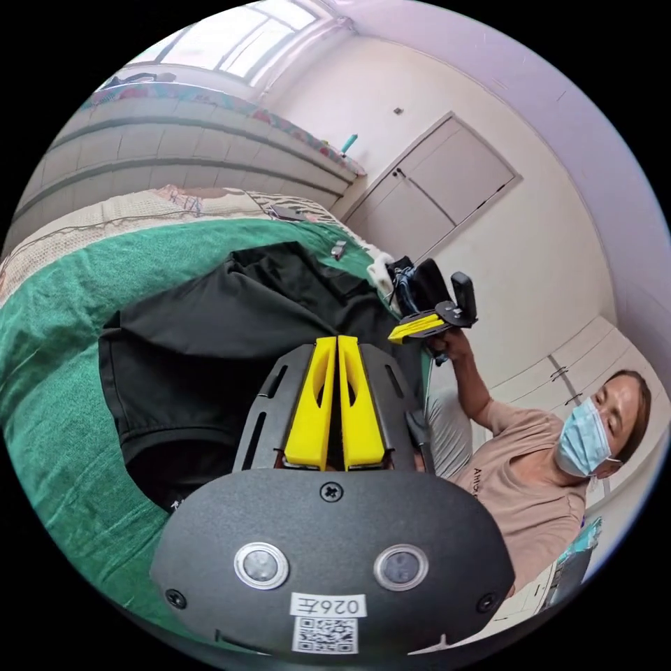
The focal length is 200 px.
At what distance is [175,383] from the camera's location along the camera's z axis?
0.200 meters

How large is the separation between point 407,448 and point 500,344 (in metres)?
3.171

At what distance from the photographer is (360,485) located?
0.047m

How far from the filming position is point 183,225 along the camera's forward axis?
31.7 centimetres

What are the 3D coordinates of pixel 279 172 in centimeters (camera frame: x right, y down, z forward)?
(-47.2, -137.3, 120.8)

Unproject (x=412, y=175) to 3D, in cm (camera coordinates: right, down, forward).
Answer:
(90.4, -200.5, 178.0)

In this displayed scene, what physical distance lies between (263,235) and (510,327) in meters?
3.059

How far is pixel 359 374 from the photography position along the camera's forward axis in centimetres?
9.3

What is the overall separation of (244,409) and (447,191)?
279.4 centimetres

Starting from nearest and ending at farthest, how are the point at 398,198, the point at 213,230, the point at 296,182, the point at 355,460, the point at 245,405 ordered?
the point at 355,460 < the point at 245,405 < the point at 213,230 < the point at 296,182 < the point at 398,198

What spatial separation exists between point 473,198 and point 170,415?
2.930 m

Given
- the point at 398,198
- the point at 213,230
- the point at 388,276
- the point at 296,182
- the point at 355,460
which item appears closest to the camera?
the point at 355,460

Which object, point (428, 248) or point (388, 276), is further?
point (428, 248)

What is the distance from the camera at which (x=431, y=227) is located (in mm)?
2034

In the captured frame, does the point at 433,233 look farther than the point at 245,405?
Yes

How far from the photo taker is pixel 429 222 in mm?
2014

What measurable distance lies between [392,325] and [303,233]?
0.447 metres

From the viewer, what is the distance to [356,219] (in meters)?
2.331

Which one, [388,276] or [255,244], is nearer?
[255,244]

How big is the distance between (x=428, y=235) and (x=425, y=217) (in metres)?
0.224

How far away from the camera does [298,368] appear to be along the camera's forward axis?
9.5 centimetres

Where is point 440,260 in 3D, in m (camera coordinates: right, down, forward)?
(1.314, -1.033, 2.184)

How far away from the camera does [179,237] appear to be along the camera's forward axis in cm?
29.5
